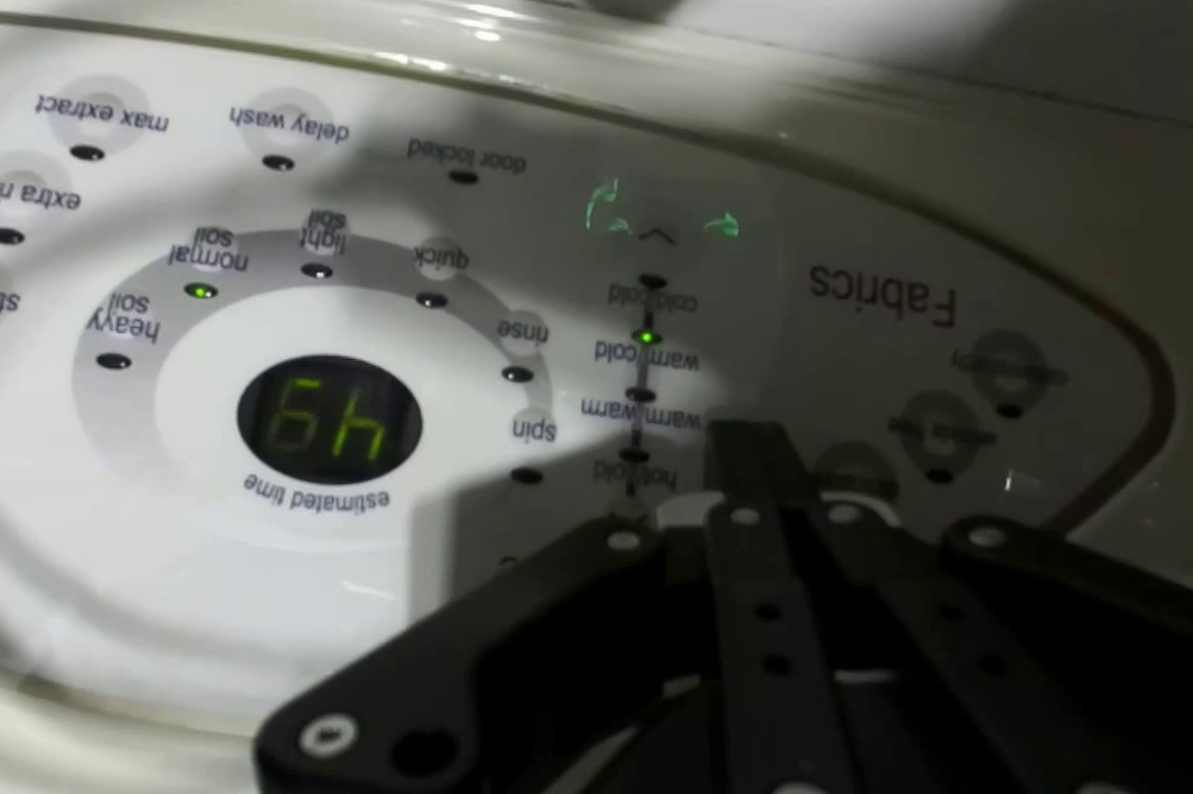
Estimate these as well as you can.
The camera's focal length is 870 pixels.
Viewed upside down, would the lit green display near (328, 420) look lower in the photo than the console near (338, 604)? Yes
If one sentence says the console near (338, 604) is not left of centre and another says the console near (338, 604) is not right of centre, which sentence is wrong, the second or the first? The first
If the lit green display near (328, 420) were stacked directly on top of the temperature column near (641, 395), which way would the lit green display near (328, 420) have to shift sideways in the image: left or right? Right
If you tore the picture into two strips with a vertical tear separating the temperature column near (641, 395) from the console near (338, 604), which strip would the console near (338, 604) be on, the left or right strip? Left
